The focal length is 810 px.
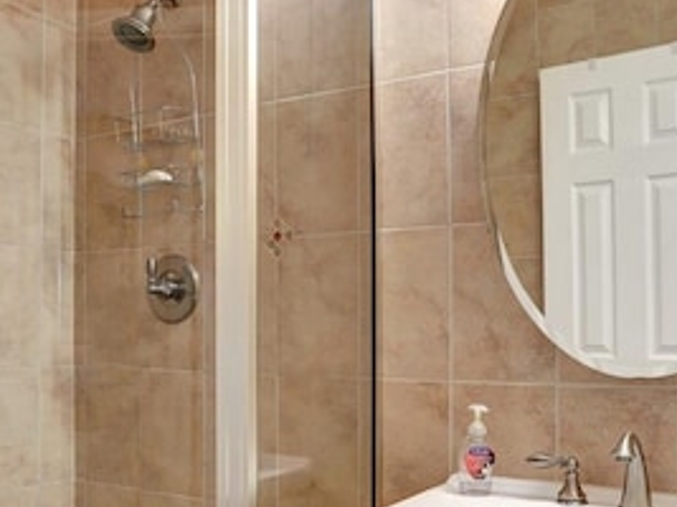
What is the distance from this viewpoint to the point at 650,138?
4.98ft

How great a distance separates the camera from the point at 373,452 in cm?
173

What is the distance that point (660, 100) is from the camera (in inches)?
59.6

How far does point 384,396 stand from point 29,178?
2.80 feet

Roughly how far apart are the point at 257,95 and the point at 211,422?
565 mm

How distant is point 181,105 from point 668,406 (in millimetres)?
1002

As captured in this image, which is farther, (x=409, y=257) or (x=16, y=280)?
(x=409, y=257)

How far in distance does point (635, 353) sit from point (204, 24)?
0.95 meters

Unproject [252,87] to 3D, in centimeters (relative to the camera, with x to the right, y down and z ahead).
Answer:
(-15, -28, 140)

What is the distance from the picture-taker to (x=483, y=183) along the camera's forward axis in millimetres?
1650

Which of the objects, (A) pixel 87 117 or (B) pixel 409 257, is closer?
(A) pixel 87 117

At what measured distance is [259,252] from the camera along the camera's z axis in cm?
140

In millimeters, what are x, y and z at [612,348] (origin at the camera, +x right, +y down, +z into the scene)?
(490, 177, 1514)

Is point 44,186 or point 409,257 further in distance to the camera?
point 409,257

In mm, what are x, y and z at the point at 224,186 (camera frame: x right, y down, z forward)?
(-197, -111, 1371)

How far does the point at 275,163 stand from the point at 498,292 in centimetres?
52

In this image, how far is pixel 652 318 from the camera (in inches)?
58.5

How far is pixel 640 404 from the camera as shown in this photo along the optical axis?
4.91ft

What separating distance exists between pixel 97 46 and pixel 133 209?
0.28 m

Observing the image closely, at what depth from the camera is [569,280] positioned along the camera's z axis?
1.56m

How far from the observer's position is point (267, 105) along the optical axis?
56.8 inches
